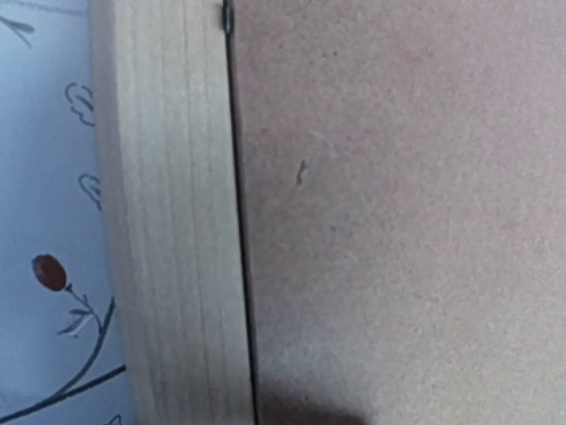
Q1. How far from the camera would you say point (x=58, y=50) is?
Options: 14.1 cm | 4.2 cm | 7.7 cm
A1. 7.7 cm

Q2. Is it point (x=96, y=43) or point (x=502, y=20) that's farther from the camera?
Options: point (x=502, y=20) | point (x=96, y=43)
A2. point (x=502, y=20)

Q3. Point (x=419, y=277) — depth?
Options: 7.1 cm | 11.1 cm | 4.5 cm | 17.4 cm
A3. 11.1 cm

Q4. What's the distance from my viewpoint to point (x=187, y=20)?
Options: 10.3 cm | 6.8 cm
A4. 6.8 cm

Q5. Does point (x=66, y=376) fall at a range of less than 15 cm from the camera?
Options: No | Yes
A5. Yes

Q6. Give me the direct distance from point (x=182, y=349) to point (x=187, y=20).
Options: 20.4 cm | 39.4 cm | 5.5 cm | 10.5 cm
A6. 5.5 cm

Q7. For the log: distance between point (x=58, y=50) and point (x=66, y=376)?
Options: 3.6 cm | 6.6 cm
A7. 6.6 cm

